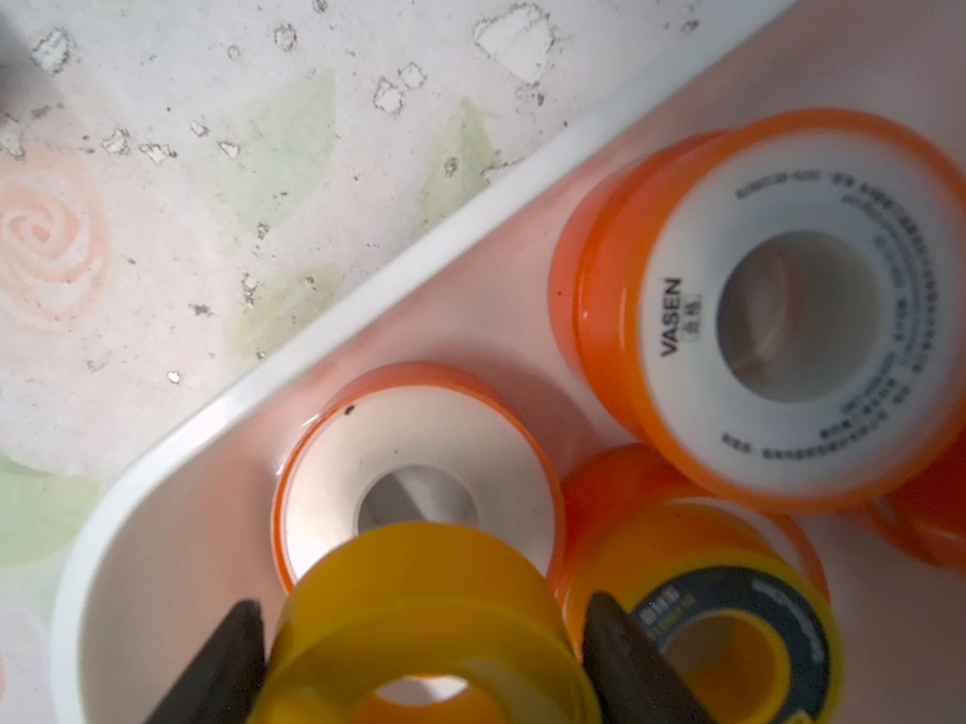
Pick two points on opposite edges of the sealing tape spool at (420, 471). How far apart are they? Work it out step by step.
Real span ≈ 6.6 cm
Opposite edges: (280, 480), (550, 464)
Span in the image = √((550 - 280)² + (480 - 464)²) = 270 px
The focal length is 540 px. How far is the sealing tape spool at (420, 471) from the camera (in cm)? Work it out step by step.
Depth = focal length × real span / span in the image = 540 × 6.6 / 270 = 13.2 cm
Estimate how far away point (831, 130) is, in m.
0.10
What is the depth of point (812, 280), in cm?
11.1
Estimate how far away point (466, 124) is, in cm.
15.0
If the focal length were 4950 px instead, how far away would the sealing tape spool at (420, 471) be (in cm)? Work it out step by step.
Depth = focal length × real span / span in the image = 4950 × 6.6 / 270 = 121.0 cm
